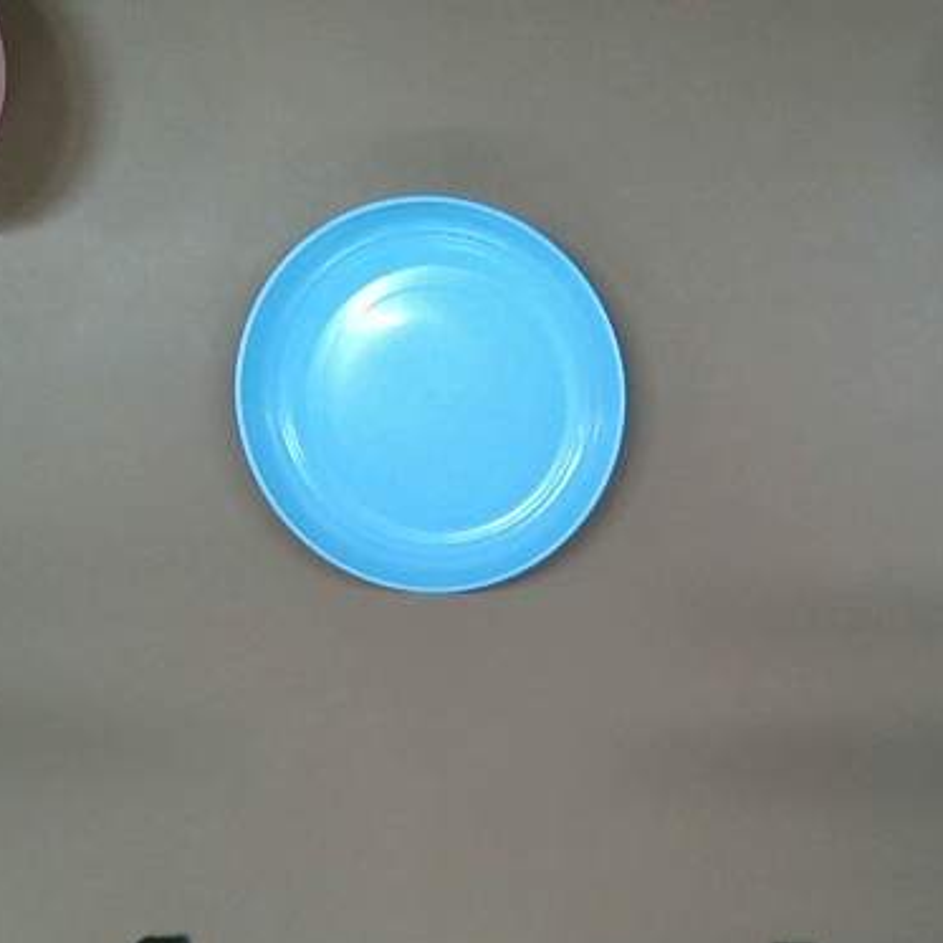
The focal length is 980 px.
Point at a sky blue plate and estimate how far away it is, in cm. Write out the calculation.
Pixel: (428, 390)
Edge pixels: (431, 198), (431, 592)
Size in pixels = 592 - 198 = 394 px
Actual size ≈ 20.1 cm
Depth = focal length × actual size / size in pixels = 980 × 20.1 / 394 = 50.0 cm
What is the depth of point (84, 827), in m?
0.577
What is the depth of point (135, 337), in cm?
51.5
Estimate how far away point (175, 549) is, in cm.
54.0
